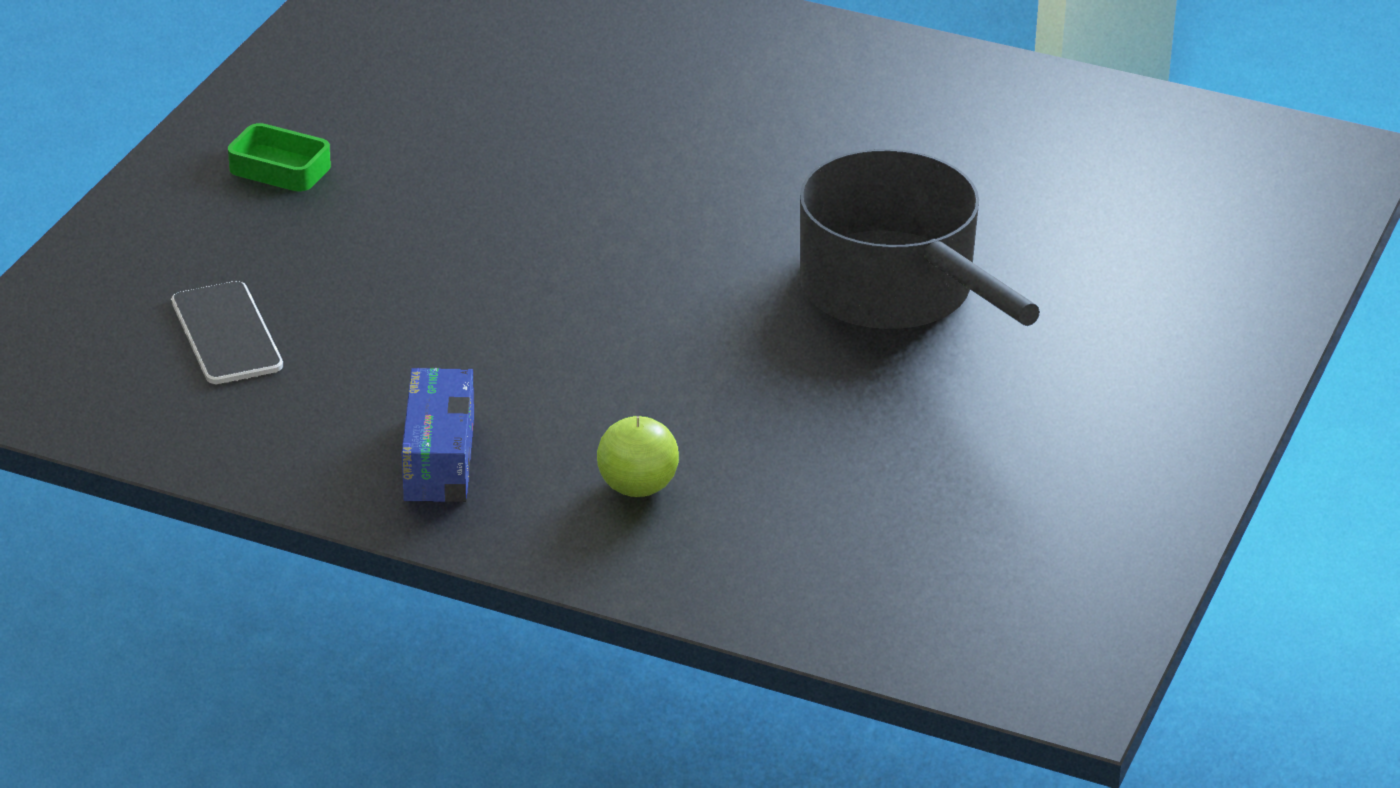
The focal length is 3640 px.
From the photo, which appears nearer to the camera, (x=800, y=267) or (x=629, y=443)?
(x=629, y=443)

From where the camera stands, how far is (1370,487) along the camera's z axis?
436.9 cm

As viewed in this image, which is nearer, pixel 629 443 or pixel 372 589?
pixel 629 443

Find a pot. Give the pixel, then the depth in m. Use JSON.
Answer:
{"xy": [894, 241], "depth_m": 3.556}

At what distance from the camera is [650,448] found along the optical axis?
3.189 metres

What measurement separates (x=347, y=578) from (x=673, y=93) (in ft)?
2.541

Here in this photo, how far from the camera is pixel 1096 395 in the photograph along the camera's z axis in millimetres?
3361

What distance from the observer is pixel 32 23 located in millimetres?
5210

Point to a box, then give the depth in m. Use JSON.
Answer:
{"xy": [438, 435], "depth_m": 3.209}

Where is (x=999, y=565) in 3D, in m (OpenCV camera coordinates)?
(0.260, 0.149, 3.157)

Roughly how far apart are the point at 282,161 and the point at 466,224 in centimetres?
21.8

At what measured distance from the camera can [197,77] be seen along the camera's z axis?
16.720ft

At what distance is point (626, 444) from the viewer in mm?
3190

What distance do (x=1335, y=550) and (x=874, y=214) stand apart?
0.981 meters

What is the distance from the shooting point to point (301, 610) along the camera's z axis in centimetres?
415.8

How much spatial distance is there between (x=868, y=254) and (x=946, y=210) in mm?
163

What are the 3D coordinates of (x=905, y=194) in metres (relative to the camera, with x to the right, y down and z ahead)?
(0.200, -0.194, 3.545)

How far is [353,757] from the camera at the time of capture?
3.957 meters

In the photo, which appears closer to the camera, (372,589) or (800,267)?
(800,267)
